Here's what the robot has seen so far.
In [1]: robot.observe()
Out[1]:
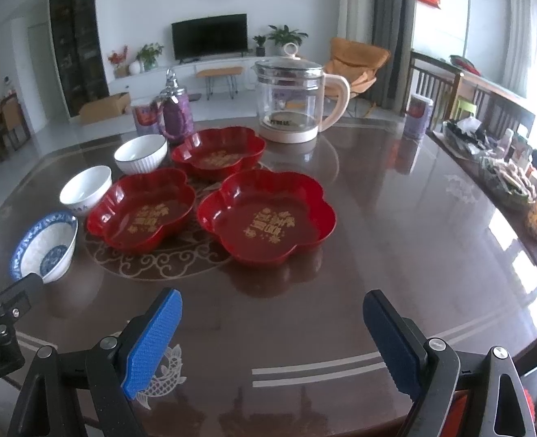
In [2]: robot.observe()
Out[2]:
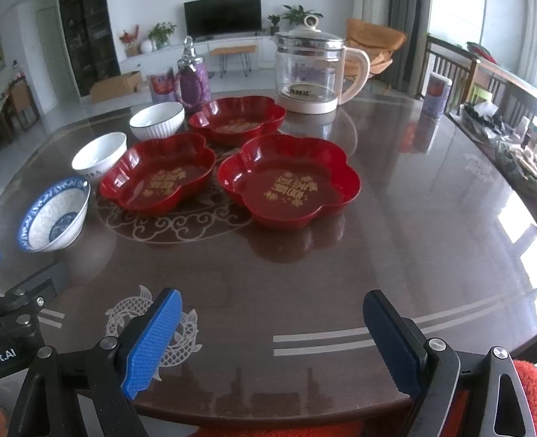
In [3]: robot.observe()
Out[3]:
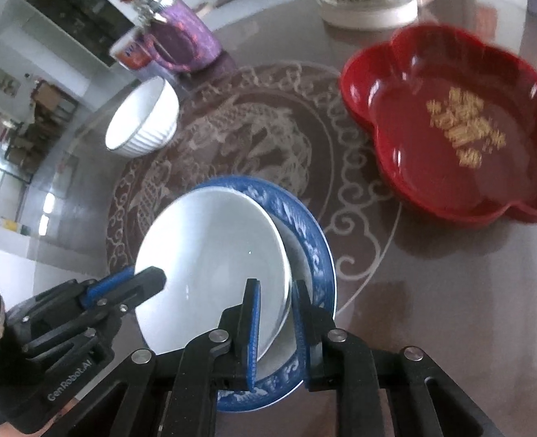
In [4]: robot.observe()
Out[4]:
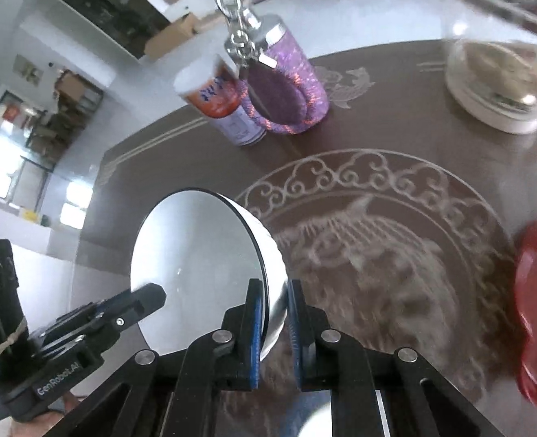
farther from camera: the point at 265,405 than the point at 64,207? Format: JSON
{"result": false}
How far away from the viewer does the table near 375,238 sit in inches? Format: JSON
{"result_in": 8.5}
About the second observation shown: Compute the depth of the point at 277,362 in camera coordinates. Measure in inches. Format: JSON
{"result_in": 7.8}
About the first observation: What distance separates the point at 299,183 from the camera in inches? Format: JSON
{"result_in": 15.1}
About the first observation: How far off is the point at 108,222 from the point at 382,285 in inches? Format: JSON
{"result_in": 16.4}
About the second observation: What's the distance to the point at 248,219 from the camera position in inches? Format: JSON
{"result_in": 12.4}
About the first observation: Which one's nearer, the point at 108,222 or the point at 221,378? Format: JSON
{"result": "point at 221,378"}
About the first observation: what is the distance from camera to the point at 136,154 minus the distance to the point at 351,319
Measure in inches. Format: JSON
{"result_in": 8.7}
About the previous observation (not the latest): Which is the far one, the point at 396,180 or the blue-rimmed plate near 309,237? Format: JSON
{"result": "blue-rimmed plate near 309,237"}
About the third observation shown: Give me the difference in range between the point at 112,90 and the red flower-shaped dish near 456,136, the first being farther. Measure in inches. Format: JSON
{"result_in": 80.9}
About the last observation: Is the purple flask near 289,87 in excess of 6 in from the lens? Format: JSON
{"result": true}
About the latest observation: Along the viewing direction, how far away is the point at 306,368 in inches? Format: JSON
{"result_in": 2.7}
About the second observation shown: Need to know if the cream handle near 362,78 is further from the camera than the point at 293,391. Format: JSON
{"result": true}
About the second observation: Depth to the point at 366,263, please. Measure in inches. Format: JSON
{"result_in": 10.4}
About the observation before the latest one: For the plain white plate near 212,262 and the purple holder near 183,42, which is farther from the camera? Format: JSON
{"result": "purple holder"}
